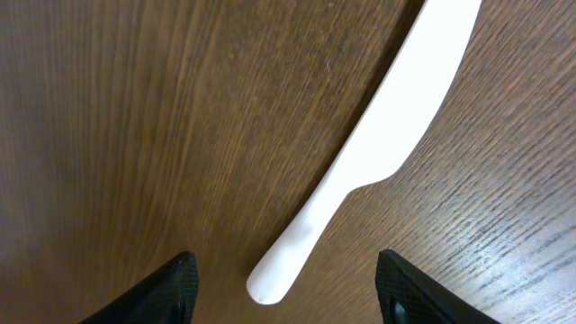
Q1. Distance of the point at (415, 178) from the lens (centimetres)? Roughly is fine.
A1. ~11 cm.

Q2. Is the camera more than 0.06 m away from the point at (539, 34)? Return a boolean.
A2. True

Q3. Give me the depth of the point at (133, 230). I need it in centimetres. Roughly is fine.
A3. ~18 cm.

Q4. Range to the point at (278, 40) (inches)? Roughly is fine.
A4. ~4 in.

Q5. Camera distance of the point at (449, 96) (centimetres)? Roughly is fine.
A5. ~10 cm.

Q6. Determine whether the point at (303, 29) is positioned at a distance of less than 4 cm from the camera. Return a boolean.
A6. False

